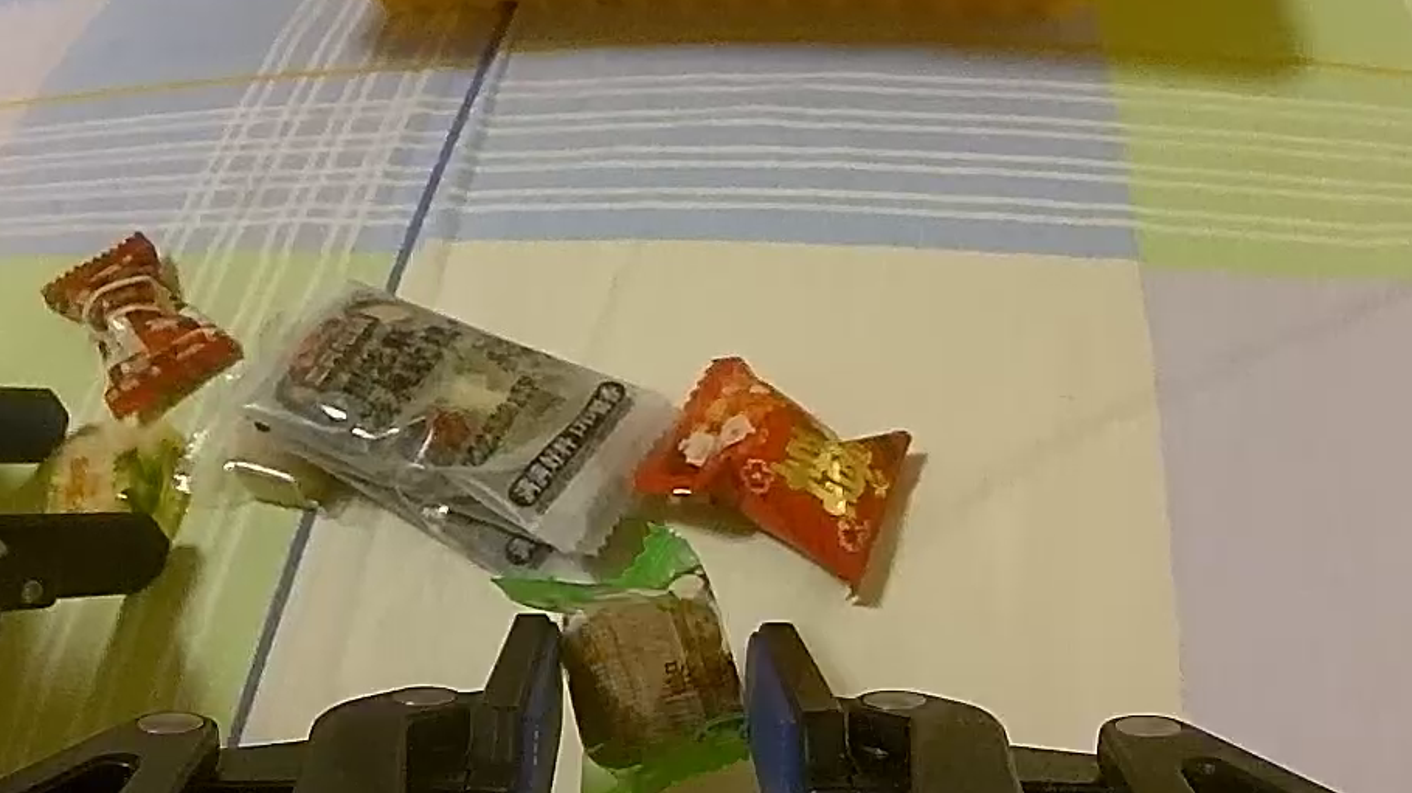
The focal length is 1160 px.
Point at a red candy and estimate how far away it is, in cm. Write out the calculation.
Location: (775, 470)
Endpoints: (677, 421), (892, 520)
Size in the image = sqrt((892 - 677)^2 + (520 - 421)^2) = 237 px
Physical size ≈ 4.4 cm
Distance from the camera = focal length * physical size / size in the image = 1160 * 4.4 / 237 = 21.5 cm
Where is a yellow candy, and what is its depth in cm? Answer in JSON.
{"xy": [107, 470], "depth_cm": 24.0}
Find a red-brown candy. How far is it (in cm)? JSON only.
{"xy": [141, 331], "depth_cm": 26.9}
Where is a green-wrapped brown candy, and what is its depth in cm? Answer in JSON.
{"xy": [654, 672], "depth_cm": 13.4}
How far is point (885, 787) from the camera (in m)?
0.090
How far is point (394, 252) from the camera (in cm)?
28.2
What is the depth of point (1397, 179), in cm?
23.6
